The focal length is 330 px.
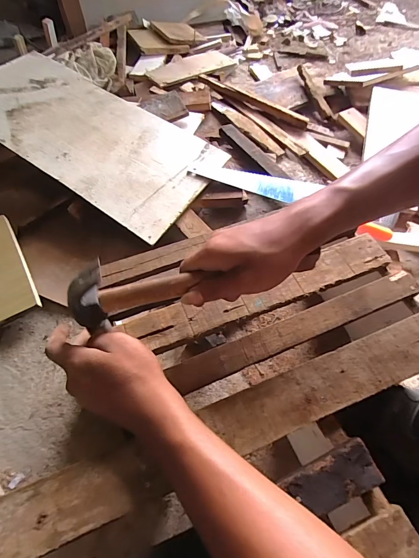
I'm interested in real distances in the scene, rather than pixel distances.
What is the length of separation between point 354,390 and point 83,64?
36.63 inches

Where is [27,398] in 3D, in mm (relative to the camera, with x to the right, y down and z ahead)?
(-268, 173, 483)

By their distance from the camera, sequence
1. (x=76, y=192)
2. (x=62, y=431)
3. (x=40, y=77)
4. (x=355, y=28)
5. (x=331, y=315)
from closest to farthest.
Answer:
(x=331, y=315) → (x=62, y=431) → (x=76, y=192) → (x=40, y=77) → (x=355, y=28)

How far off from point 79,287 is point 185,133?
528mm

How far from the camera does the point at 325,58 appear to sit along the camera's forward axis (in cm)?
114.3

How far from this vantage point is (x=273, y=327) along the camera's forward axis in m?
0.37

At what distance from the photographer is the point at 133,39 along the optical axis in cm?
102.6

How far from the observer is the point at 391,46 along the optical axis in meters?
1.22

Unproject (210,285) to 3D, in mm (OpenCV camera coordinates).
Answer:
(0, 5, 318)

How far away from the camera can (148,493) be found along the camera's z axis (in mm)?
285

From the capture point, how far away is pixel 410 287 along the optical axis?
40.5 cm

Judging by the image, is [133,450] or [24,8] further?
[24,8]

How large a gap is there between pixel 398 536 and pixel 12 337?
0.54 metres

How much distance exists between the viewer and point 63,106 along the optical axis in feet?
2.21

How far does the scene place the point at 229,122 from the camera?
796 mm

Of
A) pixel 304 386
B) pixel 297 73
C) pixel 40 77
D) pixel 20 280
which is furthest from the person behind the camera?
pixel 297 73

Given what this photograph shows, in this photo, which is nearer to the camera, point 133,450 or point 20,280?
point 133,450

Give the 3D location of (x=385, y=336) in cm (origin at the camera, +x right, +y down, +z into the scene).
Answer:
(18.7, 6.0, 36.9)

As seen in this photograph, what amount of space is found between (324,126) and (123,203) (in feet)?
2.03

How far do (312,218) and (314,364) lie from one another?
153mm

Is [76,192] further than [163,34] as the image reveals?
No

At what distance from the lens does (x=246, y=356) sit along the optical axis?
0.36 meters

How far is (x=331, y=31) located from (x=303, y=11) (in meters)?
0.20
